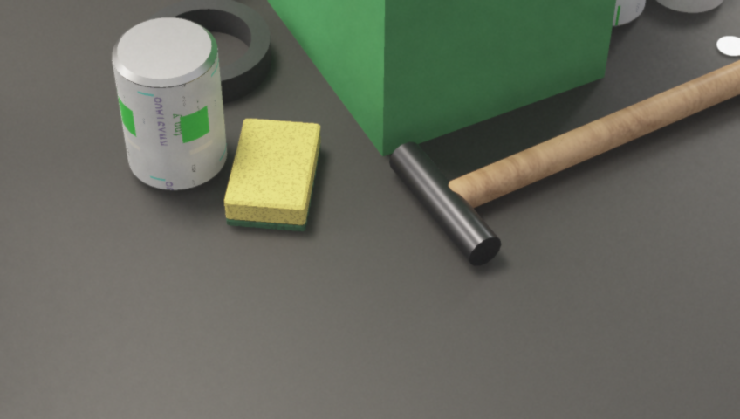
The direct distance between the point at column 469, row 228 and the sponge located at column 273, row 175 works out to fifteen centimetres.
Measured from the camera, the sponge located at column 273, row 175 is one hundred eight centimetres away.
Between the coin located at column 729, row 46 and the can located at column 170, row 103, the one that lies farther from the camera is the coin.
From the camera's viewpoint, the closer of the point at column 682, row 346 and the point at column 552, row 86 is the point at column 682, row 346.
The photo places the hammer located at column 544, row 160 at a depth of one hundred nine centimetres.
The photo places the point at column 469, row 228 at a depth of one hundred four centimetres.
